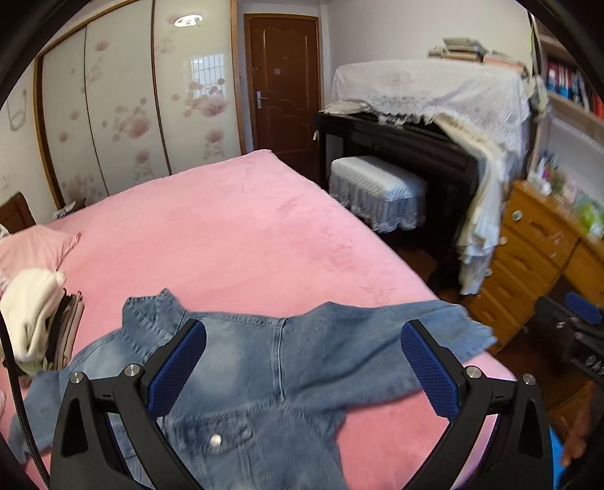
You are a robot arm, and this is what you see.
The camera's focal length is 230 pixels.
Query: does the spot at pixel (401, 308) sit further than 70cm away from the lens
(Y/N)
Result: N
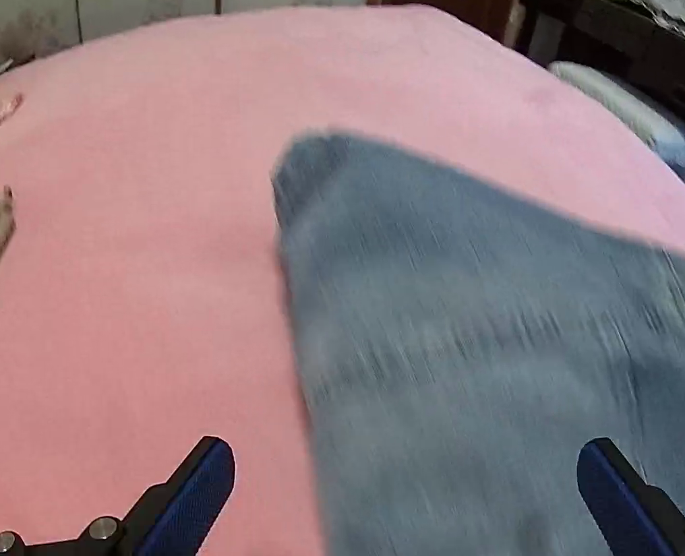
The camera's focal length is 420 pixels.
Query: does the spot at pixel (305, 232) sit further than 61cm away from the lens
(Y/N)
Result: N
